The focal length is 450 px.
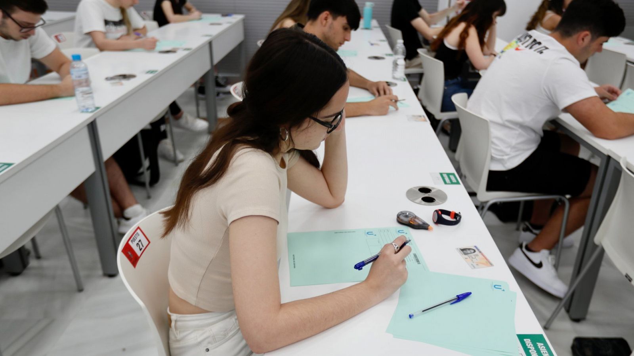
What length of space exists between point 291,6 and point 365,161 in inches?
60.5

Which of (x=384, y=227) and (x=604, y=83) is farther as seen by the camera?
(x=604, y=83)

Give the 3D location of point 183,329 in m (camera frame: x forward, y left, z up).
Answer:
(1.02, 0.30, -0.34)

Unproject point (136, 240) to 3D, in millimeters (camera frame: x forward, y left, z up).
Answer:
(1068, 425, -148)

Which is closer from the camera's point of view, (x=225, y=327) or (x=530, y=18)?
(x=225, y=327)

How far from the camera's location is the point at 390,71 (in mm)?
2834

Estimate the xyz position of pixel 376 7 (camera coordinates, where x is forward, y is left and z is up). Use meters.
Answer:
(5.28, -0.69, 1.99)

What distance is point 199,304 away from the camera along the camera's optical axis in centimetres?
100

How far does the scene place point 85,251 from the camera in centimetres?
229

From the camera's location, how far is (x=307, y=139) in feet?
3.11

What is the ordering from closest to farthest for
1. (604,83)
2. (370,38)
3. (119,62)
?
(119,62) < (604,83) < (370,38)

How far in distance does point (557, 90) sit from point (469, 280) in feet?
3.82

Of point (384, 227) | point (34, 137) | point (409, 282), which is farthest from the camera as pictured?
point (34, 137)

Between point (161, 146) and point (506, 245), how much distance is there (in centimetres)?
237

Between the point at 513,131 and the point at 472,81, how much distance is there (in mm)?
1350

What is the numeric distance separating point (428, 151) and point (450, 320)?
34.0 inches

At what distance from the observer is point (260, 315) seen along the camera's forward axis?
2.51 feet

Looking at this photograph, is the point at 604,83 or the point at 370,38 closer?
the point at 604,83

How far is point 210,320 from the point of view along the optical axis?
101 centimetres

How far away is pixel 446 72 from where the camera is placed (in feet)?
10.8

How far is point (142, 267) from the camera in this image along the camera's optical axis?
42.3 inches

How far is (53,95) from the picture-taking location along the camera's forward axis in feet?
6.57

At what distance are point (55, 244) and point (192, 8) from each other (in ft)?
10.6
